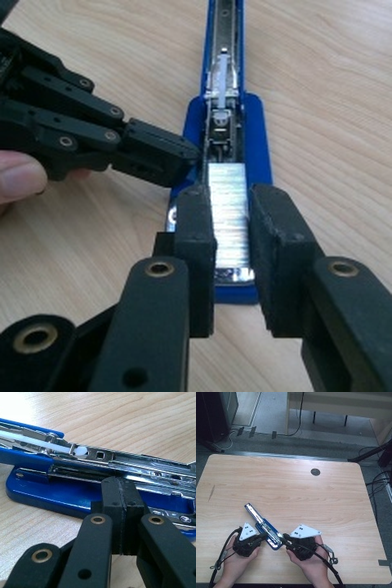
Prompt: So how far away from us is the open magazine channel at column 221, row 123 in this picture?
Response: 189 mm

Prompt: Is the distance from the camera to the spot at column 216, row 366 smaller than the distance from the camera to the spot at column 165, row 35? (Y/N)
Response: Y

Prompt: How far are the spot at column 299, row 31 and the spot at column 66, row 221 from each other?
Response: 227 mm

Prompt: How far is the open magazine channel at column 221, row 123 away from the spot at column 310, row 97?
Response: 85 mm

Prompt: Could you check if the spot at column 299, row 31 is closer to the camera than 700 mm? (Y/N)
Response: Y

Prompt: Using depth, how far is the spot at column 216, row 366 from the spot at column 304, row 40?
Response: 241 mm

